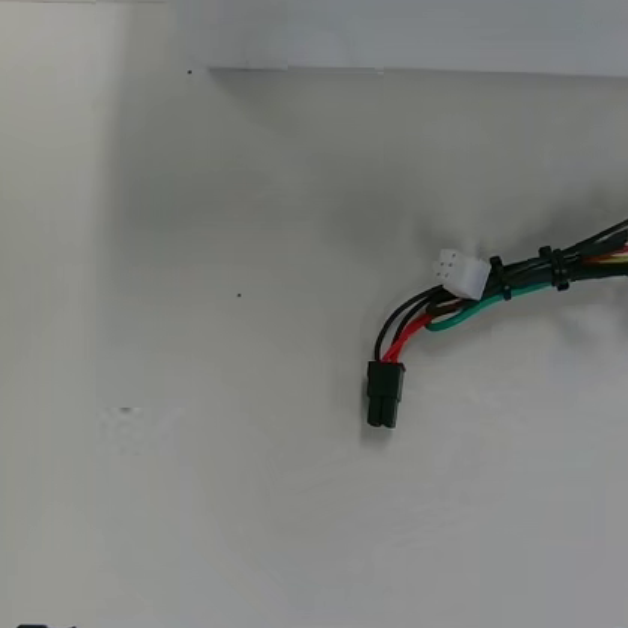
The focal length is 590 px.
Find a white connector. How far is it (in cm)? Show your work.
Position in the image: (460, 275)
Opposite edges: (433, 264), (485, 284)
Span in pixels = √((485 − 433)² + (284 − 264)²) = 56 px
True span ≈ 2.2 cm
Depth = focal length × true span ÷ span in pixels = 590 × 2.2 ÷ 56 = 23.2 cm
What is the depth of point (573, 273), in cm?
23.0
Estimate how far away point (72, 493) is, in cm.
24.4
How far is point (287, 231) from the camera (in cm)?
26.1
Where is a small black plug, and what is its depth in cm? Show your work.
Position in the image: (382, 384)
Opposite edges: (385, 363), (385, 426)
Span in pixels = 426 − 363 = 63 px
True span ≈ 2.5 cm
Depth = focal length × true span ÷ span in pixels = 590 × 2.5 ÷ 63 = 23.4 cm
